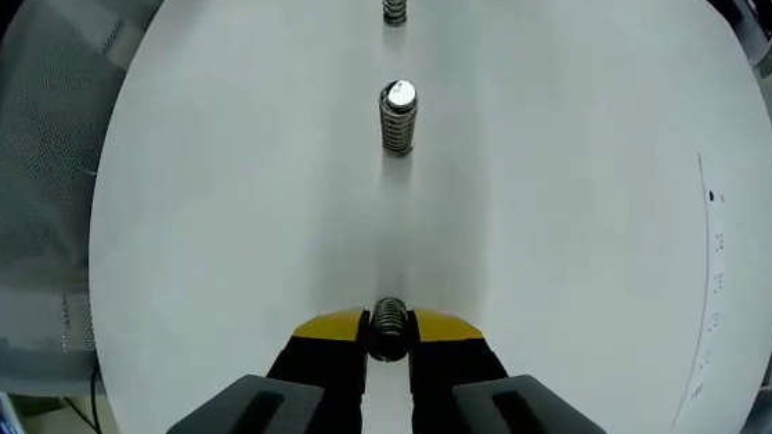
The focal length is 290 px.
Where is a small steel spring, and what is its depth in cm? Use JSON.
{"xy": [400, 102], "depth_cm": 10.7}
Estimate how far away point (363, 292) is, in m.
0.14
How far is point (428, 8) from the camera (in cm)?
18.6
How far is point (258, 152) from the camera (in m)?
0.16
